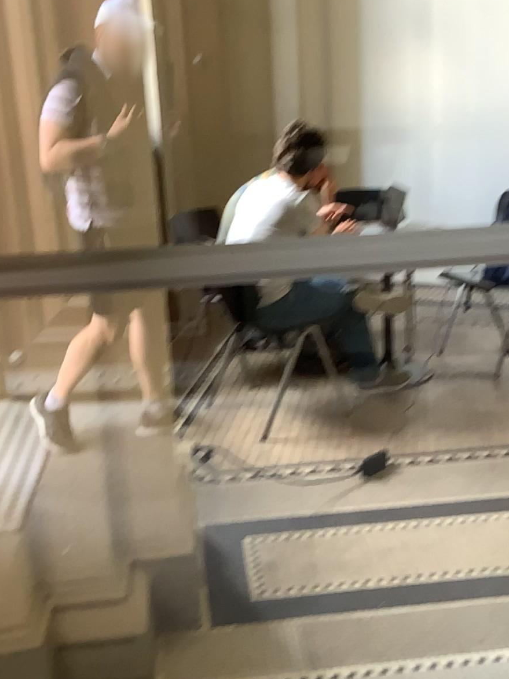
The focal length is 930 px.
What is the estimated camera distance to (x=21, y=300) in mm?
2156

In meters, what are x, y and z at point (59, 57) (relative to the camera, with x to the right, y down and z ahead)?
(-0.45, -0.65, 2.17)

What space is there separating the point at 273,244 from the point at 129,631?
1.15m

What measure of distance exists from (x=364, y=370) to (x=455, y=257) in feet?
8.26

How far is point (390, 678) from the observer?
2.34 meters

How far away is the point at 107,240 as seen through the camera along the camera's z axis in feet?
7.39

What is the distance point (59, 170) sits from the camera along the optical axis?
2.14 m

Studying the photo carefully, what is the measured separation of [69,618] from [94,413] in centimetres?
52

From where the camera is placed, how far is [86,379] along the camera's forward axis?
2338 millimetres

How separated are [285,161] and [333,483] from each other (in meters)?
1.38

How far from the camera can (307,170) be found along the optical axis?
3.93m

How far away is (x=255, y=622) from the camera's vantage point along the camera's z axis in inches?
104

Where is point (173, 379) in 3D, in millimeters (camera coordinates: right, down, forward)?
(-393, 192, 4506)

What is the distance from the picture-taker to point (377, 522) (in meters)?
3.19

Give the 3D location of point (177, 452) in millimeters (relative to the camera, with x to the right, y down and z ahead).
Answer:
(-248, 367, 3001)

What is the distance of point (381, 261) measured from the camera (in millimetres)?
1780
